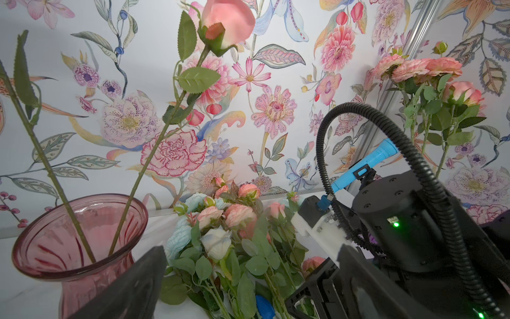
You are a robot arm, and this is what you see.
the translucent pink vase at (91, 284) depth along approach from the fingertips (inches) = 1.5
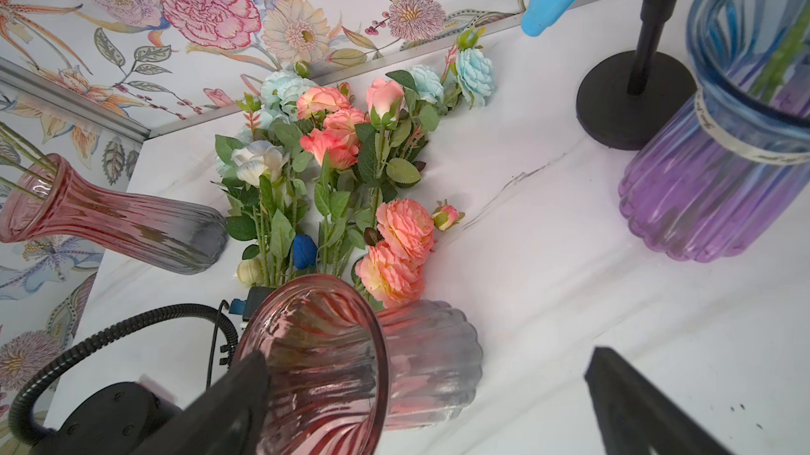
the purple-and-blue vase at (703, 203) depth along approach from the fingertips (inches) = 5.7
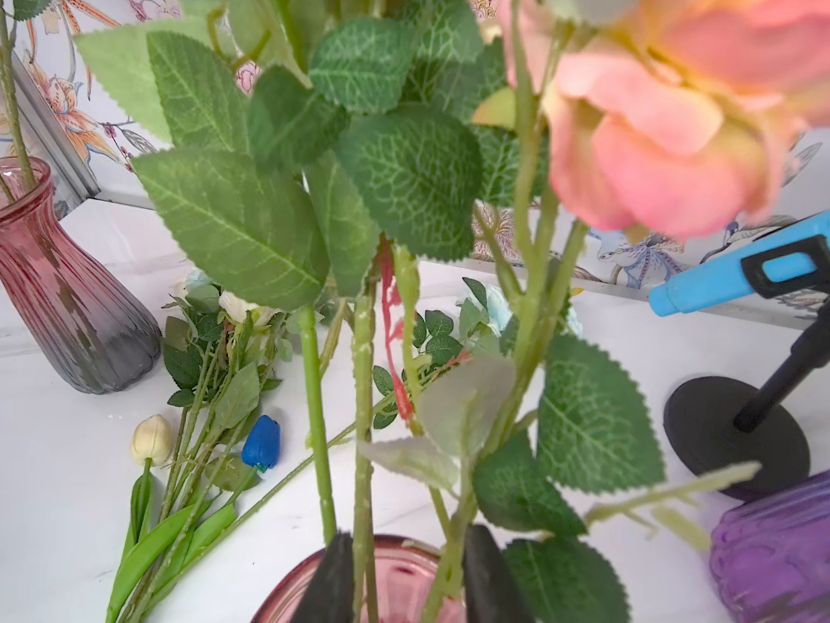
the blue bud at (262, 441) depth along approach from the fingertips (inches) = 9.6
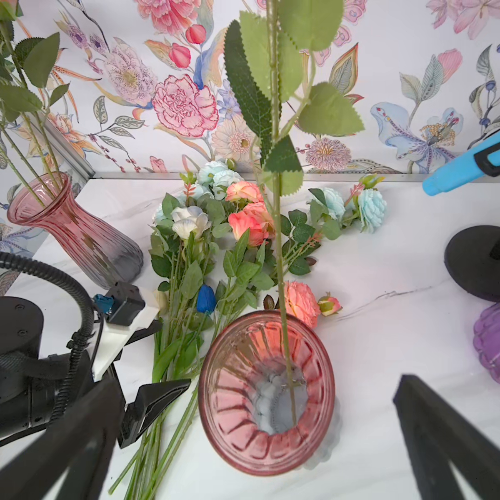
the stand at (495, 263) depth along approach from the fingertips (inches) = 10.7
